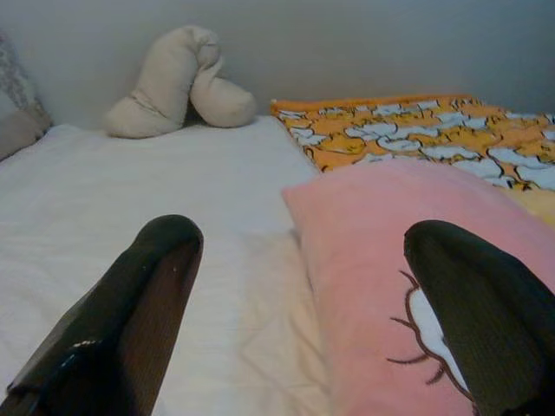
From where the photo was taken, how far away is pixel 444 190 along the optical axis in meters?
0.34

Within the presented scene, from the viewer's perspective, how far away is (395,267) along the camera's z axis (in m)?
0.26

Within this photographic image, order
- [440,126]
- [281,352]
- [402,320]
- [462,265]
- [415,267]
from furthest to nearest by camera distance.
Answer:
[440,126]
[281,352]
[402,320]
[415,267]
[462,265]

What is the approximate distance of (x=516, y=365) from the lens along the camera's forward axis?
0.06m

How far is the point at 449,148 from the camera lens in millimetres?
838

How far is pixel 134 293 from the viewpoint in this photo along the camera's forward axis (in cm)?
6.4

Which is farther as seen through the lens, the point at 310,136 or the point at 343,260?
the point at 310,136

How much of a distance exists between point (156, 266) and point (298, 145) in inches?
34.63

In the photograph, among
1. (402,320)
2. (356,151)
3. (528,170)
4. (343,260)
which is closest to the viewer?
(402,320)

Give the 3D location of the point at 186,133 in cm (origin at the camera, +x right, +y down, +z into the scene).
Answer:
(-28.9, -23.0, 106.9)

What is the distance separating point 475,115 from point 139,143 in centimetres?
100.6

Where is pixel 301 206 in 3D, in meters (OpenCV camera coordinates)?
(0.025, -0.004, 0.440)

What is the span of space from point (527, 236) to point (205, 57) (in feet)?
3.33

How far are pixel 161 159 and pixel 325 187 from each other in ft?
1.89

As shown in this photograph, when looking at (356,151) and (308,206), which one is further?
(356,151)

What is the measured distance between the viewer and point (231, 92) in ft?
3.60

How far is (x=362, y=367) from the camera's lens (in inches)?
8.59

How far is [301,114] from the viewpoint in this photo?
1.18 metres

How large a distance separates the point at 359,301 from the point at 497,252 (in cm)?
18.4

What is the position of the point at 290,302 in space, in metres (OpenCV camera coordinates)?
(0.011, 0.107, 0.413)

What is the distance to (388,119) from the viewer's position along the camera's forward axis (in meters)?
1.09

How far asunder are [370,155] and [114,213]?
552 millimetres
